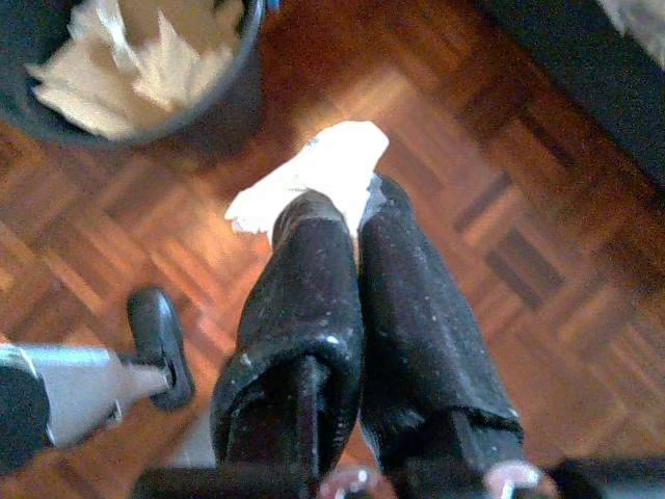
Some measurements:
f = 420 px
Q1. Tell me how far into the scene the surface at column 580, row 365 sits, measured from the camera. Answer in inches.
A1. Depth: 26.8 inches.

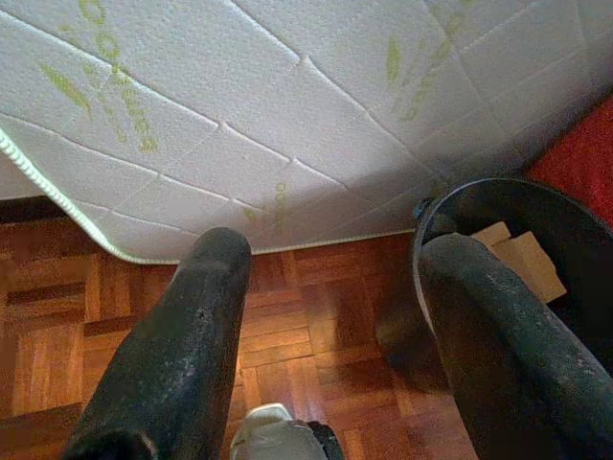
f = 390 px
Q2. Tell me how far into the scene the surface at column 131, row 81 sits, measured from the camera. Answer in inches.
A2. Depth: 12.4 inches.

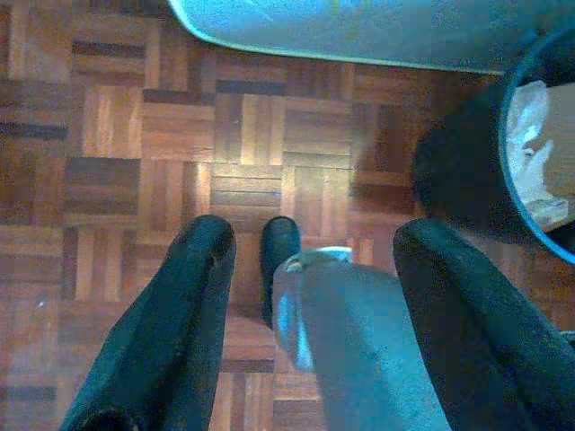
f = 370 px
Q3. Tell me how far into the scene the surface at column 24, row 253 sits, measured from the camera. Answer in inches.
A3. Depth: 23.9 inches.

